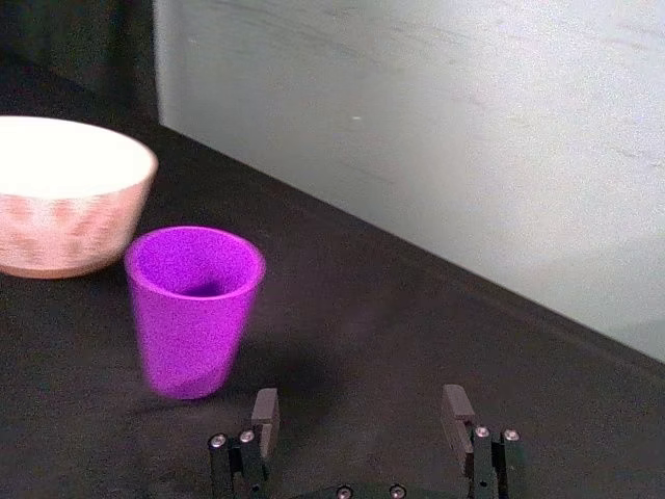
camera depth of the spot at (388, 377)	0.30 metres.
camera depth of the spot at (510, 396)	0.32 metres.
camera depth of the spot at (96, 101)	0.61 metres.
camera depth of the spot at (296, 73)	0.79 metres.
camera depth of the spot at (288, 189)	0.51 metres.
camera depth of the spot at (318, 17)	0.73 metres.
